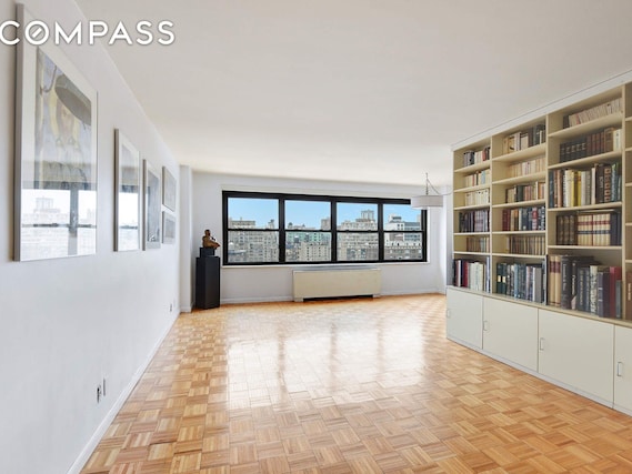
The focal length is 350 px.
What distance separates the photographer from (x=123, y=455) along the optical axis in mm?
2156

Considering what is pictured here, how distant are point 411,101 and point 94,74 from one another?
251 centimetres

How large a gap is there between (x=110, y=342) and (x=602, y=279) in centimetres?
378

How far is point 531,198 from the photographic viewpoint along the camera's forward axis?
11.8 ft

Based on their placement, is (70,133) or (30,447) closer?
(30,447)

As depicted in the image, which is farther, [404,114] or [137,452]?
[404,114]

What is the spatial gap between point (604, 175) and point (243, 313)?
5.42m

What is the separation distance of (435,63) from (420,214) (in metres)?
6.63

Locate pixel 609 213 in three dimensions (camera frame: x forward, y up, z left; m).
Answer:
(2.81, 0.19, -2.43)

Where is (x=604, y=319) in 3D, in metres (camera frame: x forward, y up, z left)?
(2.65, -0.64, -2.26)

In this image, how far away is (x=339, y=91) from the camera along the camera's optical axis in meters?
3.09

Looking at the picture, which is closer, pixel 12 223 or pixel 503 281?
pixel 12 223

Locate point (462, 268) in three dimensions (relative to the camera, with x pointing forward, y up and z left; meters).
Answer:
(4.50, -0.40, -1.91)

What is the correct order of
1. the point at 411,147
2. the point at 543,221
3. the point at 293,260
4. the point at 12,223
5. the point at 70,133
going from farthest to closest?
1. the point at 293,260
2. the point at 411,147
3. the point at 543,221
4. the point at 70,133
5. the point at 12,223

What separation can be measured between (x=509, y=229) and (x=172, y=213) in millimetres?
4659

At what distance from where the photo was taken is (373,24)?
2.12 metres

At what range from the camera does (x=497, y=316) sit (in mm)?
3708

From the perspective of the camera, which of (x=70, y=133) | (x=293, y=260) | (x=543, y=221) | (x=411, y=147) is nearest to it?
(x=70, y=133)

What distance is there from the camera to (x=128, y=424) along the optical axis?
252cm

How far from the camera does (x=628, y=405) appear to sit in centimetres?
247

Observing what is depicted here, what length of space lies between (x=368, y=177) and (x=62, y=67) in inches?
239

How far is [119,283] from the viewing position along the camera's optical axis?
9.11 feet

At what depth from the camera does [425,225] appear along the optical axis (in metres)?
8.87
